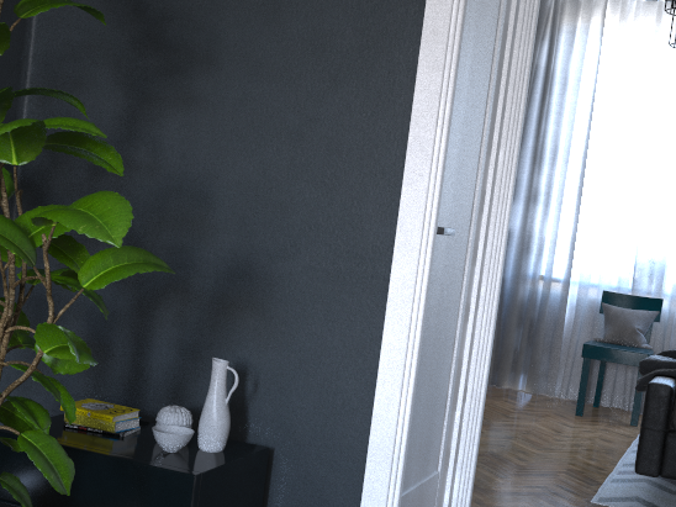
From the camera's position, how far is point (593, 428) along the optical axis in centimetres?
652

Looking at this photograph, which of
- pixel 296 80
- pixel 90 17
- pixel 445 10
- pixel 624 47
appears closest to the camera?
pixel 445 10

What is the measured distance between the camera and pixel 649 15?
24.2 feet

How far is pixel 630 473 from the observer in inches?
211

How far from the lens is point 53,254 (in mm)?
2598

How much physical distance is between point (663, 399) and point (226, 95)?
2.36 meters

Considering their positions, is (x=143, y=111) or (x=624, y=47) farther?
(x=624, y=47)

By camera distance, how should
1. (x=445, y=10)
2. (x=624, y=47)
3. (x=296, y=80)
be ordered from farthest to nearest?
(x=624, y=47) → (x=296, y=80) → (x=445, y=10)

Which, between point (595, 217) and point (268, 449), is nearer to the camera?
point (268, 449)

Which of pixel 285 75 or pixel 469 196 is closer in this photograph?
pixel 285 75

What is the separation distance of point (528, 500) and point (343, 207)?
6.33 ft

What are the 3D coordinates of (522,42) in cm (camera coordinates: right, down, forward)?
(67, -77, 401)

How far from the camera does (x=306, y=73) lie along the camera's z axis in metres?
3.33

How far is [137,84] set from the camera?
11.6 feet

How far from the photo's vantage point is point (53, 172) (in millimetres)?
3656

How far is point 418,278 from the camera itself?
3.17 metres

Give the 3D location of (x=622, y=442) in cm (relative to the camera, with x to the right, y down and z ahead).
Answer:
(163, 108, 618)

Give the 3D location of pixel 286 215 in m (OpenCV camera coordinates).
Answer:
(-0.15, -0.12, 3.35)

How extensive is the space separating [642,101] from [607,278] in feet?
3.99

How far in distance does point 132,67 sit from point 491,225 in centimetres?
140

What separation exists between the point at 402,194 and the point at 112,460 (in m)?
1.10

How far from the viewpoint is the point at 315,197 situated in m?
3.31

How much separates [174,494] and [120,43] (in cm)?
150
